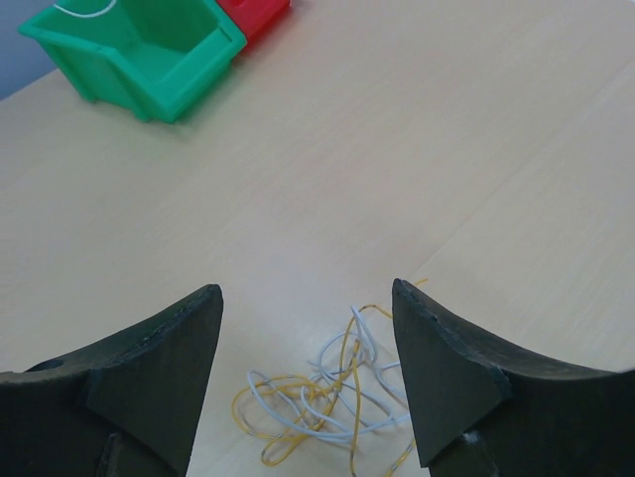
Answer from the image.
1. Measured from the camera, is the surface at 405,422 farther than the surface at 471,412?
Yes
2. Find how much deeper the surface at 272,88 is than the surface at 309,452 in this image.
174mm
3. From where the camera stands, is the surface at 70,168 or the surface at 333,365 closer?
The surface at 333,365
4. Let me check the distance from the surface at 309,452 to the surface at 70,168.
343mm
